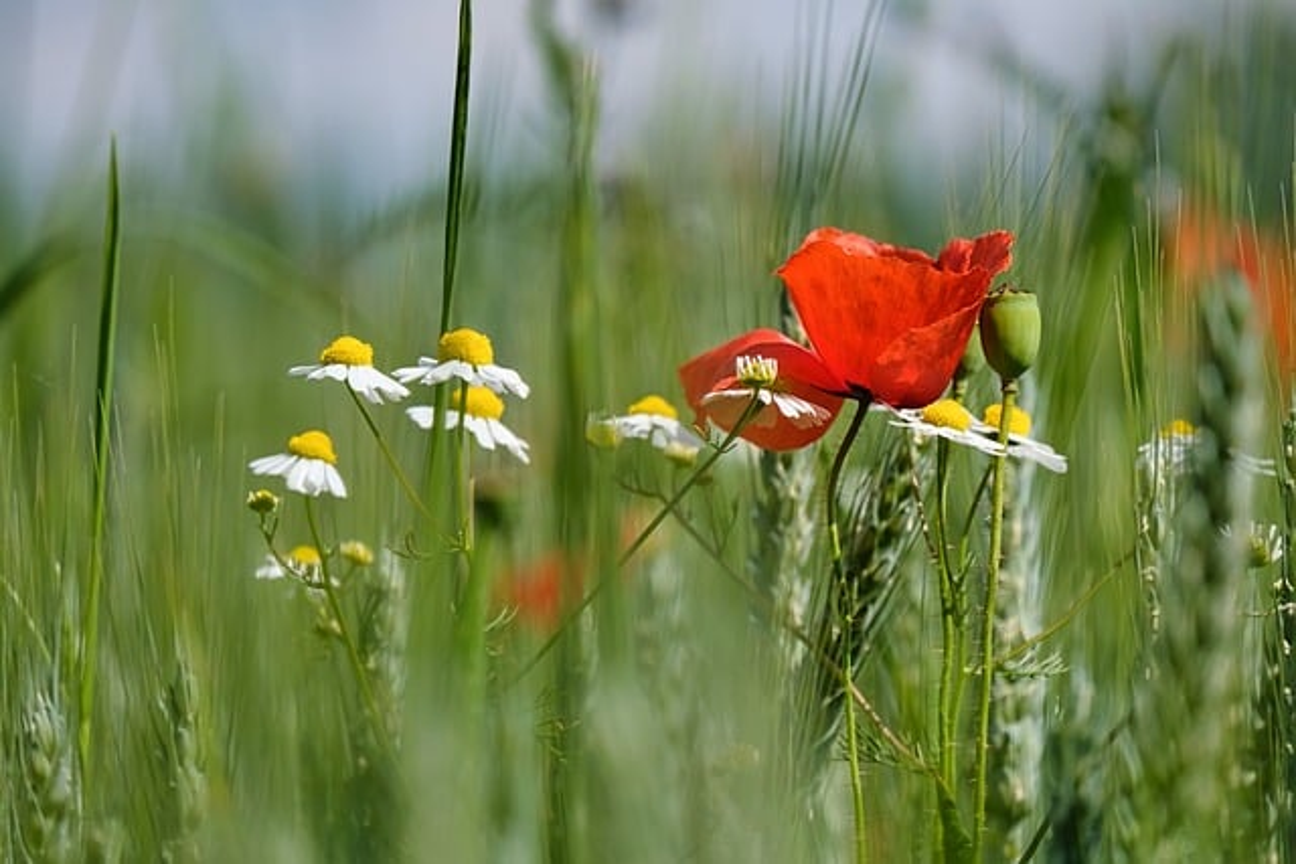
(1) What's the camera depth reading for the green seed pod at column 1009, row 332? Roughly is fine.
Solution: 59 centimeters
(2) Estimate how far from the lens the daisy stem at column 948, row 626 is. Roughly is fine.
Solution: 60 centimeters
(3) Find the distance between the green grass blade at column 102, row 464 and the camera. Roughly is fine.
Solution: 61 centimeters
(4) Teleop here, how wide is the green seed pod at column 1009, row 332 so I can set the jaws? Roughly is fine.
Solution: 1 centimeter
